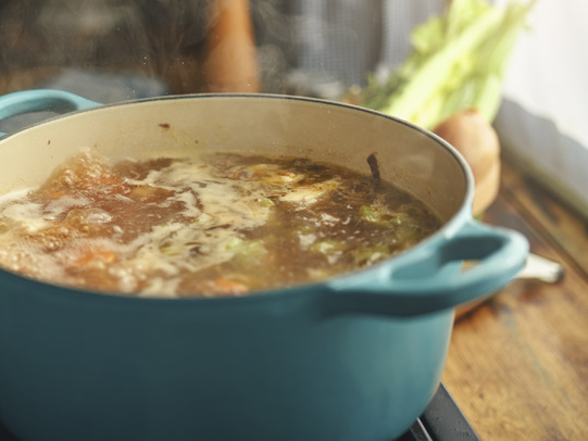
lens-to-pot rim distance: 49.1 centimetres.
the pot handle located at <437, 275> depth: 53.3 centimetres.
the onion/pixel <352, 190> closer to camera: Pixel <352, 190>.
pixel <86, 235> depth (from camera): 62.8 centimetres.
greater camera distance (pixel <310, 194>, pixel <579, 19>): Pixel <579, 19>.
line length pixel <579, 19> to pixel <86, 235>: 63.7 centimetres.
